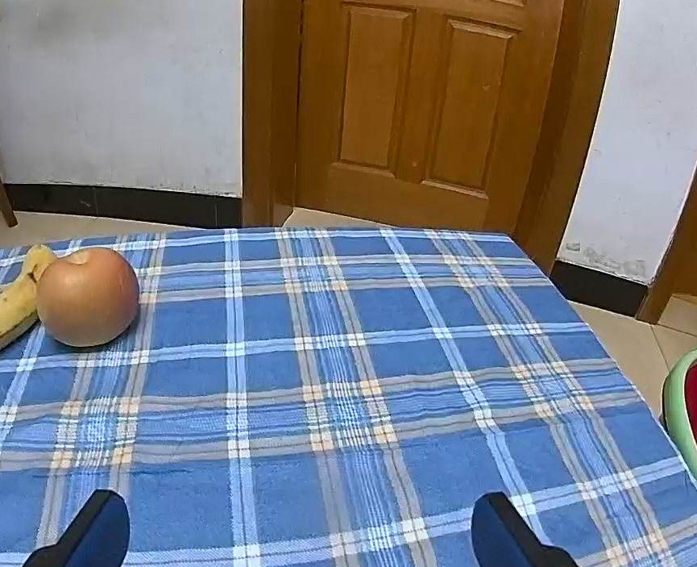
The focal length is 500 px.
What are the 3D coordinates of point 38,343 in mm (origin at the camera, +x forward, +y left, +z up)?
(302, 220, -36)

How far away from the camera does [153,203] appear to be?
1579 millimetres

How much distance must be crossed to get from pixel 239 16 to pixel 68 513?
1.334 metres

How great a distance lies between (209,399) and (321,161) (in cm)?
145.7

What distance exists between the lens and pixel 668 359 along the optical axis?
1291mm

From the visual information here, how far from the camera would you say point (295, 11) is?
4.381ft

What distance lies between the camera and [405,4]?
1.329 metres

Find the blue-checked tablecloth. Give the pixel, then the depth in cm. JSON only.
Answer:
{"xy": [295, 393], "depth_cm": 29.4}

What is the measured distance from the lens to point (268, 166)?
4.781ft

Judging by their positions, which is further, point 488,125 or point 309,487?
point 488,125

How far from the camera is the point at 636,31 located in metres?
1.018

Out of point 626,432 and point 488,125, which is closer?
point 626,432

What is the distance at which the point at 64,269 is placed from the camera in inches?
11.00

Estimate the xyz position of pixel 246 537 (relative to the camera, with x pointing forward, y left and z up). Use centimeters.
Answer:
(20.9, 4.7, -11.9)

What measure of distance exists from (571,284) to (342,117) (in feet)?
2.933

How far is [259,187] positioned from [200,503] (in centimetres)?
134.8

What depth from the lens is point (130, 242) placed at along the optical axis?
1.395 feet

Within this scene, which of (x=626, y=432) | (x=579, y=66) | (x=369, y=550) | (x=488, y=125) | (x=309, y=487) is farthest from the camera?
(x=488, y=125)
